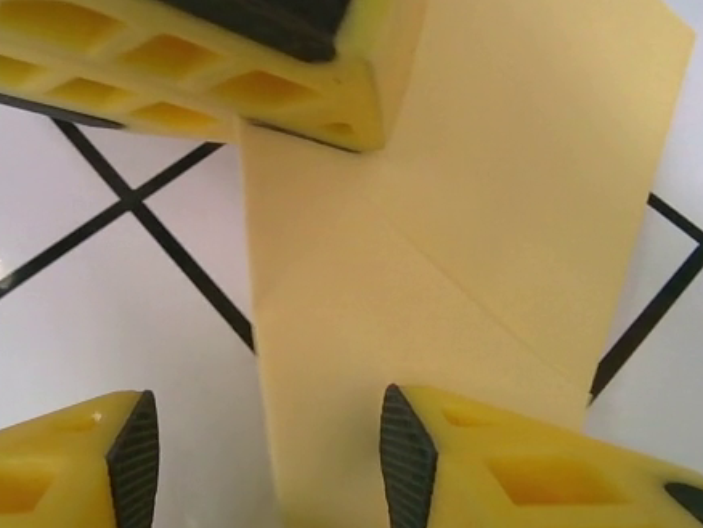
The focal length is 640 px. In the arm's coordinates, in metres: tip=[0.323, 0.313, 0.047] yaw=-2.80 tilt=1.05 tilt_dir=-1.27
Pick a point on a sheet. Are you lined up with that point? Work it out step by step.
Sheet: at (467, 215)
Going straight down, the gripper lands at: (259, 469)
Offset right in the picture ≈ 0.048 m
Offset up in the picture ≈ 0.053 m
Picture right, in the arm's axes = (cos(yaw), sin(yaw)) = (cos(-2.80), sin(-2.80)) = (-0.942, -0.335)
Picture up, in the arm's axes = (-sin(yaw), cos(yaw)) = (0.335, -0.942)
Move = offset right × picture right + offset up × picture up = 0.048 × (-0.942, -0.335) + 0.053 × (0.335, -0.942) = (-0.027, -0.066) m
Target = tip + move = (0.323, 0.313) + (-0.027, -0.066) = (0.296, 0.247) m
Distance to move = √((-0.027)² + (-0.066)²) = 0.071 m
Lined up (within 0.02 m)? 0.071 ≥ 0.02, so no
